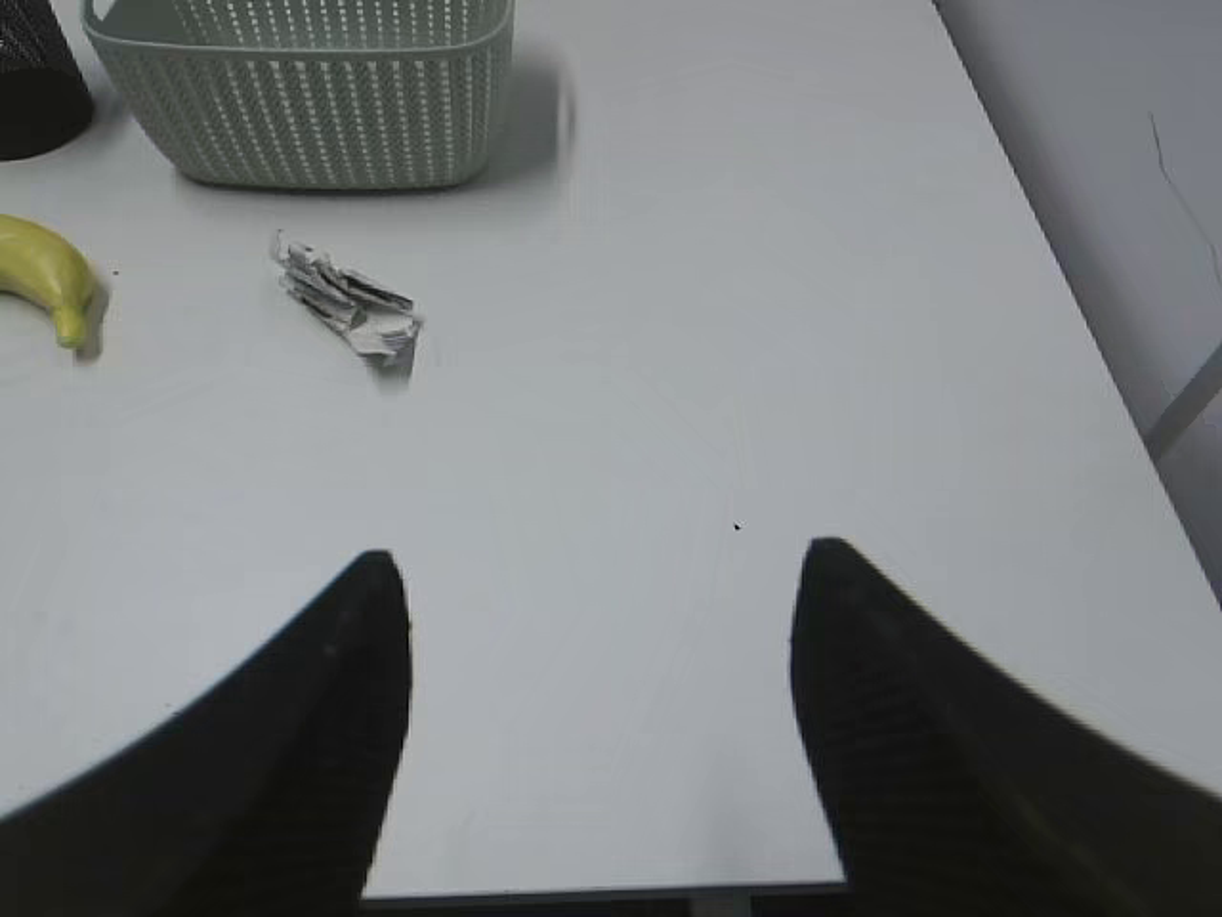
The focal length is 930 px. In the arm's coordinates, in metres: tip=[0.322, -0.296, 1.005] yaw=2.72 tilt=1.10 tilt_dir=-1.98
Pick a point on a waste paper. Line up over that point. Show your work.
Waste paper: at (346, 304)
Where the gripper would land: below the picture
Error right in the picture ≈ -0.118 m
Error up in the picture ≈ 0.261 m
Picture right, in the arm's axes = (cos(yaw), sin(yaw)) = (cos(2.72), sin(2.72)) = (-0.912, 0.409)
Picture up, in the arm's axes = (-sin(yaw), cos(yaw)) = (-0.409, -0.912)
Move = error right * picture right + error up * picture up = -0.118 * (-0.912, 0.409) + 0.261 * (-0.409, -0.912) = (0.001, -0.286) m
Goal = tip + move = (0.322, -0.296) + (0.001, -0.286) = (0.323, -0.582) m
Length of the move = sqrt(0.001^2 + (-0.286)^2) = 0.286 m
Lined up already (within 0.02 m)? 0.286 >= 0.02, so no
